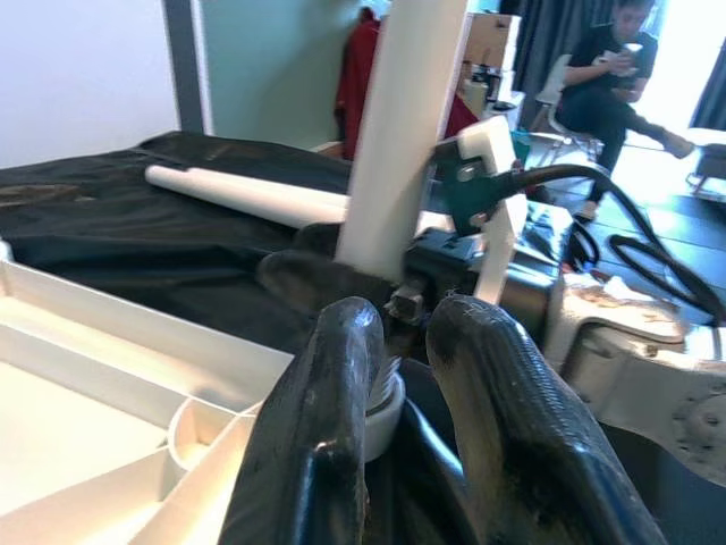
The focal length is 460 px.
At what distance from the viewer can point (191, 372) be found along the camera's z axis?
0.26 meters

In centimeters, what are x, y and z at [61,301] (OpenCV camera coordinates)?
(-19.1, 1.8, 28.4)

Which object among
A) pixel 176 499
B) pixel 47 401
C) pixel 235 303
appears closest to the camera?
pixel 176 499

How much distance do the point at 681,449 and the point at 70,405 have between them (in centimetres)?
29.2

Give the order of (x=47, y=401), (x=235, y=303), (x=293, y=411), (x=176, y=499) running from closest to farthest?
(x=293, y=411)
(x=176, y=499)
(x=47, y=401)
(x=235, y=303)

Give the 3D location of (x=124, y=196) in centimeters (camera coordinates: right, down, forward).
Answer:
(-25.2, -7.7, 47.0)

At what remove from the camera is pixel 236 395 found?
0.813 feet

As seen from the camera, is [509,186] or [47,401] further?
[47,401]

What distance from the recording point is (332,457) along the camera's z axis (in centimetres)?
5.7

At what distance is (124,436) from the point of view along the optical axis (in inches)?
8.71

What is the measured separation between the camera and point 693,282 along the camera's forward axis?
20.7cm

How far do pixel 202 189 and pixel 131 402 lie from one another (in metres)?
0.30

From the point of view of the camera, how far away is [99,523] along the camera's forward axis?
18.0 centimetres

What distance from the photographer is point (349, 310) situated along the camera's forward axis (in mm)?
90

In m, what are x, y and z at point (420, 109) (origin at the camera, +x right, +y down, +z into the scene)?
(0.021, -0.065, 0.185)

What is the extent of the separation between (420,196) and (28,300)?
264mm

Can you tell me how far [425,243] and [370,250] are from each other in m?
0.03

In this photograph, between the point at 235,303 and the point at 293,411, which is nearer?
the point at 293,411

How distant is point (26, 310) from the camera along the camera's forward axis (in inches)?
11.42

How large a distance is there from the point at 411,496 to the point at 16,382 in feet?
0.71

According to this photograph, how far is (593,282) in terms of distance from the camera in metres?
0.23

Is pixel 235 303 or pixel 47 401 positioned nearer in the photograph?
pixel 47 401

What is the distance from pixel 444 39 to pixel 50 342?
0.799 ft
